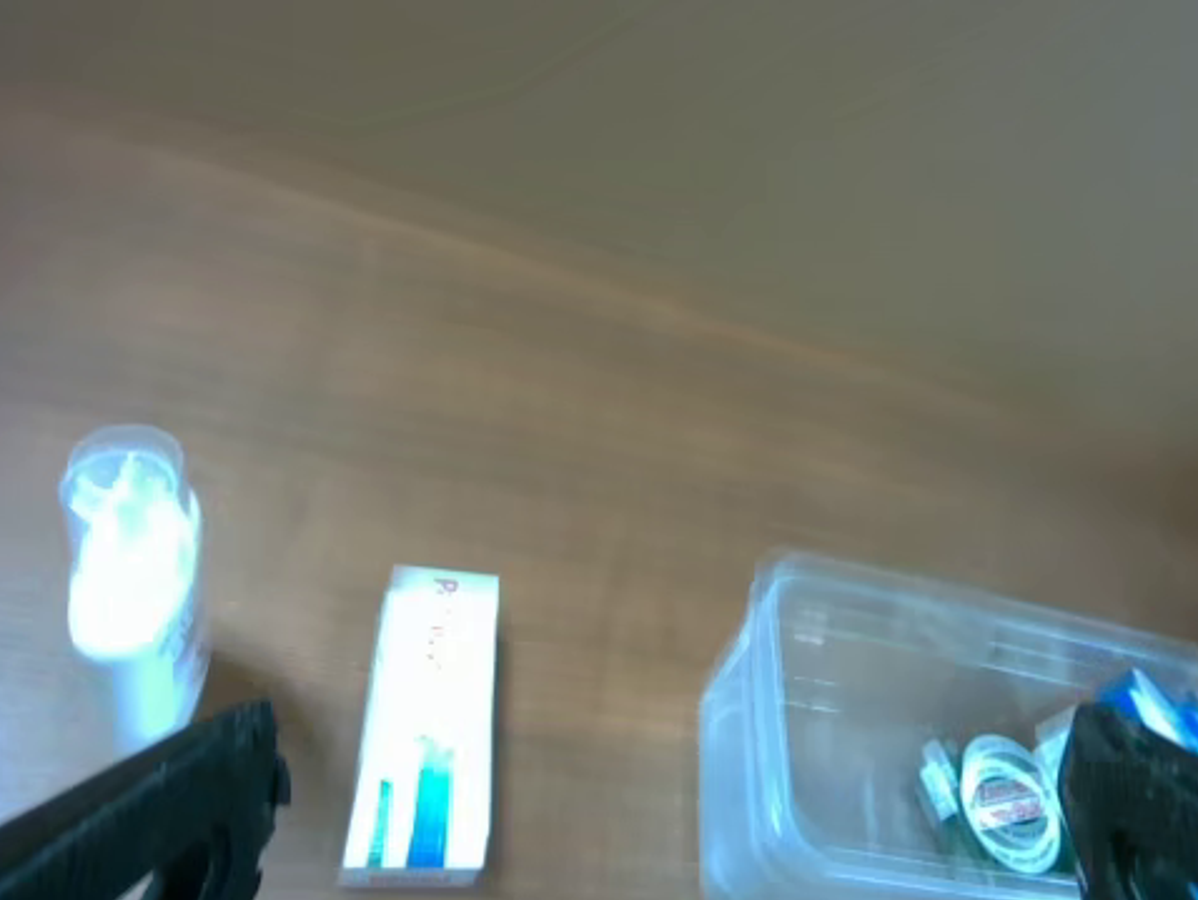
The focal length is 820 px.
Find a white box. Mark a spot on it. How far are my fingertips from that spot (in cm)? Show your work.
Where the fingertips would meet: pixel (668, 742), depth ≈ 9.5 cm
White box: pixel (434, 728), depth ≈ 32.8 cm
Ahead = object depth - fingertip depth = 32.8 - 9.5 = 23.3 cm
Right of the fingertips ≈ -9.7 cm
Down from the fingertips ≈ 7.7 cm
Straight-line distance = √(ahead² + right² + down²) = √(23.3² + (-9.7)² + 7.7²) = 26.4 cm
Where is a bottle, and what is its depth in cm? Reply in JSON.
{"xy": [131, 577], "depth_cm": 24.3}
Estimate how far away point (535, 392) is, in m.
0.526
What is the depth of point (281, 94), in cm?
53.4
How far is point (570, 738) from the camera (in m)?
0.376
